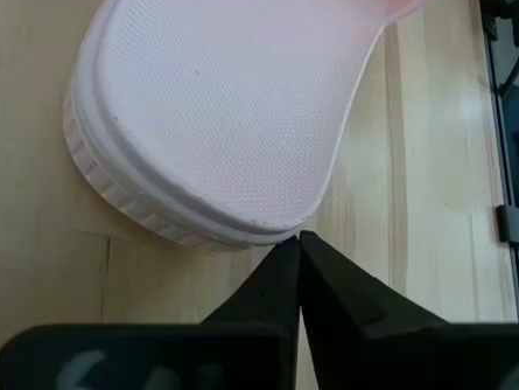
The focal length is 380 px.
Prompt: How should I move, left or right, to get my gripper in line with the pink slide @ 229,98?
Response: Left

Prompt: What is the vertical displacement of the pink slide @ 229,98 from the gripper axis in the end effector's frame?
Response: 4.1 cm up

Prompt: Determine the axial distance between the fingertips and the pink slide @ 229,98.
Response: 1.6 cm

